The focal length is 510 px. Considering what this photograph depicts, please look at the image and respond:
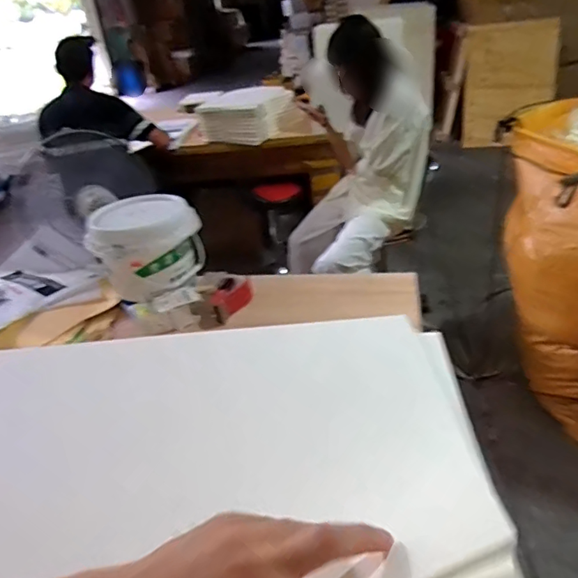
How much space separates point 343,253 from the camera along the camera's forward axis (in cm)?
189.4

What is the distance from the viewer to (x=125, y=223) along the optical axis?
1.268 metres

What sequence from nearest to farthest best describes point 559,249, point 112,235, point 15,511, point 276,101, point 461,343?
point 15,511 → point 112,235 → point 559,249 → point 461,343 → point 276,101

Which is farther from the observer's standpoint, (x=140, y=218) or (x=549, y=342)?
(x=549, y=342)

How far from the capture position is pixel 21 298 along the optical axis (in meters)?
1.415

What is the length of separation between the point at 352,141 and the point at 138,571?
6.528ft

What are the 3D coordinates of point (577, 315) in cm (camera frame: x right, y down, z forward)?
(89.1, 8.3, 156.0)

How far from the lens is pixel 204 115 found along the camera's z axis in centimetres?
268.2

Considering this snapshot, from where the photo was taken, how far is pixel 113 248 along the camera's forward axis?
3.970ft

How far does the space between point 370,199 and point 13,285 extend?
4.243 feet

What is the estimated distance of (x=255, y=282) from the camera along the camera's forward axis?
1330mm

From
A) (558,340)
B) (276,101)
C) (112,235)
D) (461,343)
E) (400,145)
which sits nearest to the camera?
(112,235)

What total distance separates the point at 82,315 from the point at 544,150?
1464mm

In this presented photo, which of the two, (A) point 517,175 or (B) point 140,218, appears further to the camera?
(A) point 517,175

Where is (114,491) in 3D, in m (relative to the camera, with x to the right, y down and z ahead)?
(-0.283, 0.327, 0.818)

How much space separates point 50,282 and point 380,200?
1212mm

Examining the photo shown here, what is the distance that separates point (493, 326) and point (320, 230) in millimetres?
819

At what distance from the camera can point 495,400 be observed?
78.93 inches

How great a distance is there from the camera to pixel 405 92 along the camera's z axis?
1.806 metres

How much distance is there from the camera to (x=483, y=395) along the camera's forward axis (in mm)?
2042

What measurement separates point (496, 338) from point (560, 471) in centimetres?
52.8

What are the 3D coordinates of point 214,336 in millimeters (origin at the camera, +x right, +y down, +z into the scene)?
(-97, 61, 654)

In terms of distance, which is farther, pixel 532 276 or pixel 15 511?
pixel 532 276
